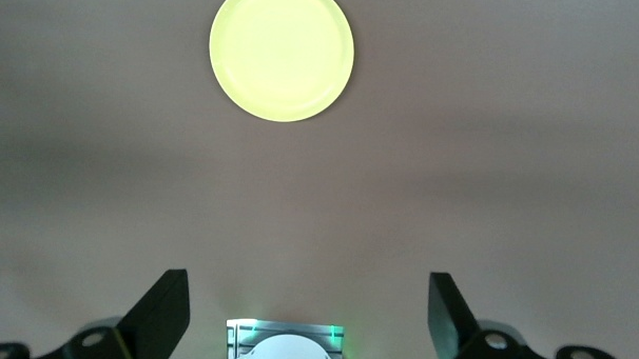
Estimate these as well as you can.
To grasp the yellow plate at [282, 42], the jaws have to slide left.
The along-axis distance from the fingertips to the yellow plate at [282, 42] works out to 39 cm.
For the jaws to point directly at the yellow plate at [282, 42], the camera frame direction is up.
